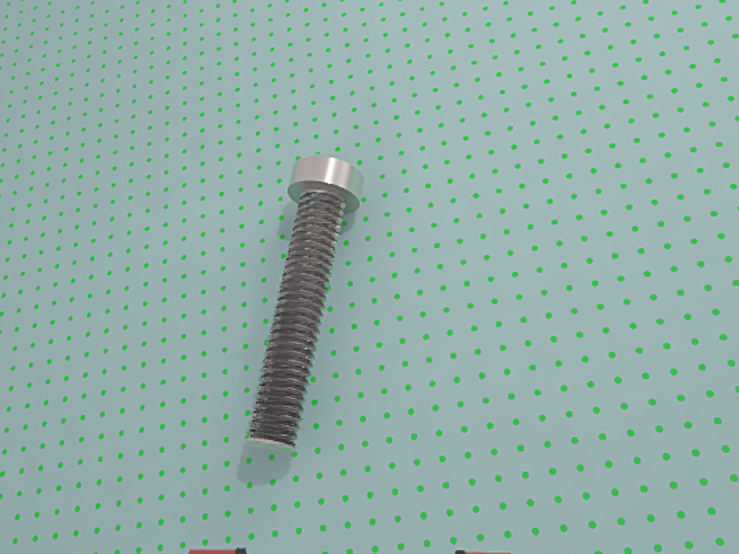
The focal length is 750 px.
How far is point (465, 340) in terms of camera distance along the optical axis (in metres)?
0.292

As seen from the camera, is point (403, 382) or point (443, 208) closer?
point (403, 382)

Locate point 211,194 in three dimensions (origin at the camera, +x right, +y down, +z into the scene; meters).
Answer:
(-0.074, -0.038, 0.349)

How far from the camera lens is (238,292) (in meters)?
0.326

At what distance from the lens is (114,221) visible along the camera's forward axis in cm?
35.8

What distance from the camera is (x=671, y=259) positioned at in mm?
284

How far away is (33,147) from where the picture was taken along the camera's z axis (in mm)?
390

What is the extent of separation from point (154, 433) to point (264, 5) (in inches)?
8.72

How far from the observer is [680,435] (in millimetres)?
260

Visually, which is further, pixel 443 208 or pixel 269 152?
pixel 269 152

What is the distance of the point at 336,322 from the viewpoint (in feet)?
1.012

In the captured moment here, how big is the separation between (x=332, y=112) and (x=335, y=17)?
0.056m

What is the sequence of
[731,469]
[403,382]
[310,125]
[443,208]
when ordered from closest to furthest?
[731,469] → [403,382] → [443,208] → [310,125]

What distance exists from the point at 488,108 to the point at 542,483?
0.524 feet

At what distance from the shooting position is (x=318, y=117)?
35.0 centimetres

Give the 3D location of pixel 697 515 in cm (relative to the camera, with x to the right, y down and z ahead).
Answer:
(10.8, 7.9, 25.0)
